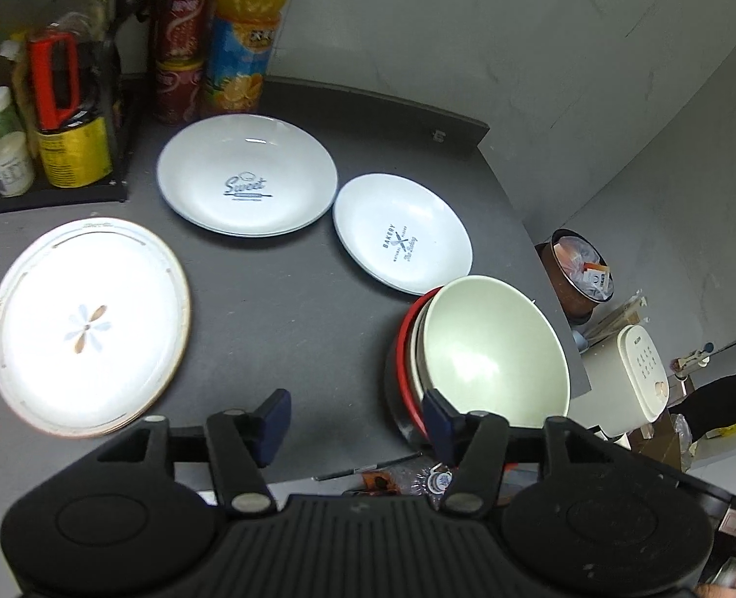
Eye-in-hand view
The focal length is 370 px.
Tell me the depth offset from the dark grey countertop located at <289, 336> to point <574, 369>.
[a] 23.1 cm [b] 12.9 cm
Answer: [b] 12.9 cm
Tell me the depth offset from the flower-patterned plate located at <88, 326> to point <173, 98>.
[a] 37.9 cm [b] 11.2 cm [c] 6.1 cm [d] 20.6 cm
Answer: [b] 11.2 cm
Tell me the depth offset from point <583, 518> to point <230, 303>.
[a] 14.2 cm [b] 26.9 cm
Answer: [b] 26.9 cm
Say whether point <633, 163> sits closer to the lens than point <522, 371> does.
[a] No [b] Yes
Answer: [a] No
